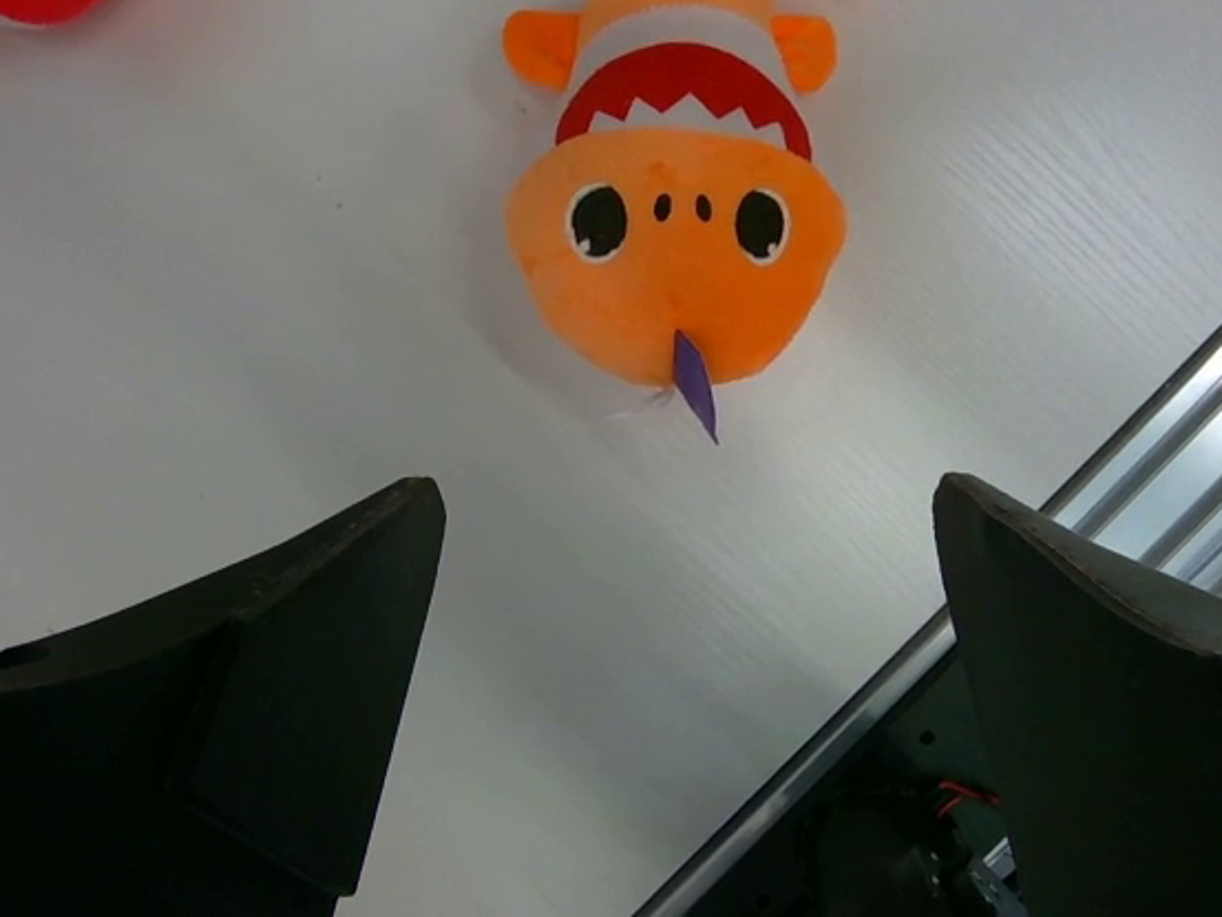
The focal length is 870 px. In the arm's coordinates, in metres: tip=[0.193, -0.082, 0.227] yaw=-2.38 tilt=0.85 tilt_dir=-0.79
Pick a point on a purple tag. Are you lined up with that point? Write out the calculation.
Purple tag: pixel (690, 370)
Spot straight below the gripper: (699, 438)
Offset right in the picture ~ -0.003 m
Offset up in the picture ~ 0.022 m
Picture right, in the arm's axes = (cos(yaw), sin(yaw)) = (cos(-2.38), sin(-2.38)) = (-0.724, -0.690)
Picture up, in the arm's axes = (-sin(yaw), cos(yaw)) = (0.690, -0.724)
Move = offset right * picture right + offset up * picture up = -0.003 * (-0.724, -0.690) + 0.022 * (0.690, -0.724) = (0.017, -0.014) m
New position = tip + move = (0.193, -0.082) + (0.017, -0.014) = (0.210, -0.096) m
Distance to move = sqrt(0.017**2 + (-0.014)**2) = 0.022 m
Lined up (within 0.02 m)? 0.022 >= 0.02, so no
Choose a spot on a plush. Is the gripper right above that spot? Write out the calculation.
Plush: pixel (675, 222)
Spot straight below the gripper: (699, 438)
Offset right in the picture ~ -0.007 m
Offset up in the picture ~ 0.067 m
Picture right, in the arm's axes = (cos(yaw), sin(yaw)) = (cos(-2.38), sin(-2.38)) = (-0.724, -0.690)
Picture up, in the arm's axes = (-sin(yaw), cos(yaw)) = (0.690, -0.724)
Move = offset right * picture right + offset up * picture up = -0.007 * (-0.724, -0.690) + 0.067 * (0.690, -0.724) = (0.051, -0.044) m
New position = tip + move = (0.193, -0.082) + (0.051, -0.044) = (0.244, -0.126) m
Distance to move = sqrt(0.051**2 + (-0.044)**2) = 0.067 m
Lined up (within 0.02 m)? 0.067 >= 0.02, so no
